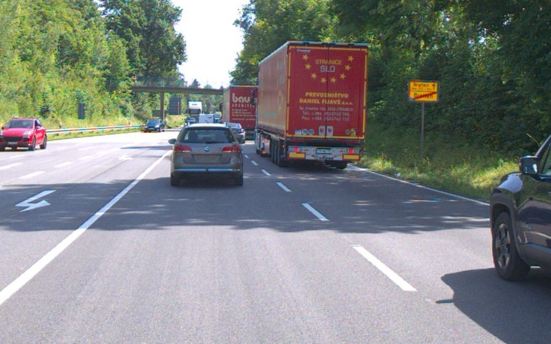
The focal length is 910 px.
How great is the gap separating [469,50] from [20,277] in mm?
32339

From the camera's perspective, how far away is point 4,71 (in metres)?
76.7

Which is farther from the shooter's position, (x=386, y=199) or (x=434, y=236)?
(x=386, y=199)

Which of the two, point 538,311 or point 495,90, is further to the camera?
point 495,90

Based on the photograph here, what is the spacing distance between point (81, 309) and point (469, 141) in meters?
30.3

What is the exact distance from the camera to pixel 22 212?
1556 cm

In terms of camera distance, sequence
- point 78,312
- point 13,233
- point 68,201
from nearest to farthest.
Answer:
point 78,312
point 13,233
point 68,201

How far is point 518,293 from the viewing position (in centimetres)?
868

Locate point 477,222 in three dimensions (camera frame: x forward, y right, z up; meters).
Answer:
(14.76, 3.21, -0.76)

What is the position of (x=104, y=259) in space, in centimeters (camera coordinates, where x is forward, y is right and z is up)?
(1016, -192, -94)

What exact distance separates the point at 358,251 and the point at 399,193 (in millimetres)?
9453

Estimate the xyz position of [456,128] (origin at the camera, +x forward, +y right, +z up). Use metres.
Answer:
(37.61, 7.42, 1.71)

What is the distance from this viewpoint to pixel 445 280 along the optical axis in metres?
9.24

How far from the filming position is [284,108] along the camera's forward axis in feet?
99.8

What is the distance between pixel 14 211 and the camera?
15779 millimetres

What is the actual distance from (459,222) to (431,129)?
27072 millimetres

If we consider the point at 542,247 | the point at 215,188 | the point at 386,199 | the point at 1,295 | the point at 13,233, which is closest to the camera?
the point at 1,295

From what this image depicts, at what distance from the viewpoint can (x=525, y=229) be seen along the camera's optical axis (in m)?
9.04

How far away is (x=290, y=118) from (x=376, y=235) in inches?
627

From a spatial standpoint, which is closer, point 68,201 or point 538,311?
point 538,311

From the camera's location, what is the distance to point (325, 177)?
26100 mm

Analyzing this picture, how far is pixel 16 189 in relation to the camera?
21.0 metres

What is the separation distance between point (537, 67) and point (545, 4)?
1457mm
